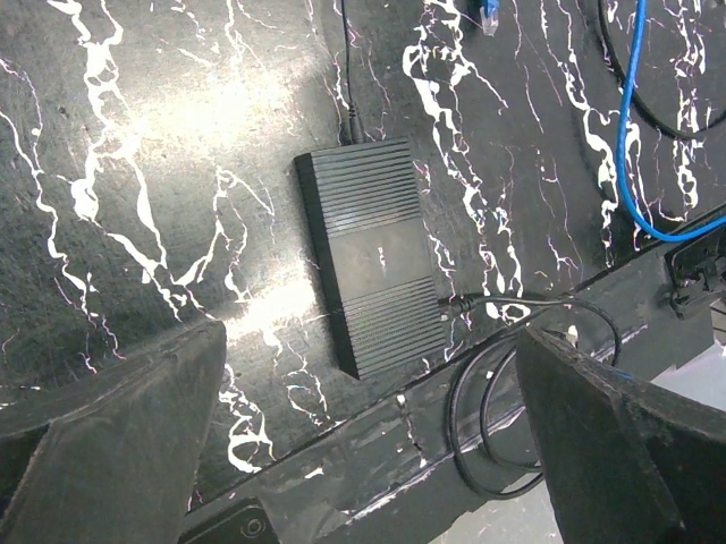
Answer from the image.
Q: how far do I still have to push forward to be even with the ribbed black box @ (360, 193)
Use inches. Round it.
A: The forward distance from the fingertips along the gripper's axis to the ribbed black box @ (360, 193) is 6 in.
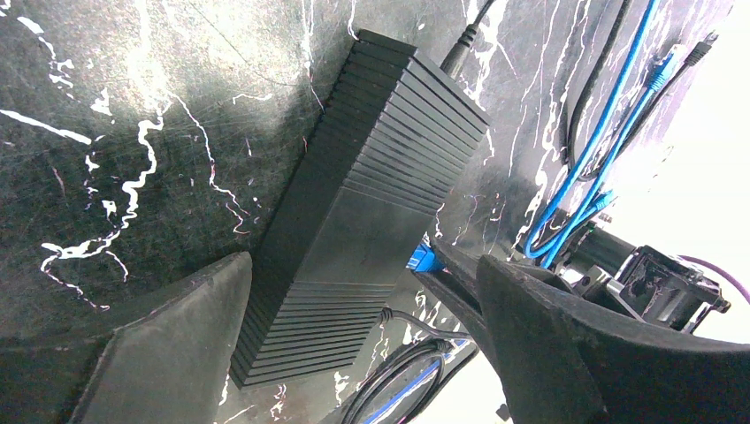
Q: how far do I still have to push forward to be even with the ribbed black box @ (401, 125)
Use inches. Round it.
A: The forward distance from the fingertips along the gripper's axis to the ribbed black box @ (401, 125) is 1 in.
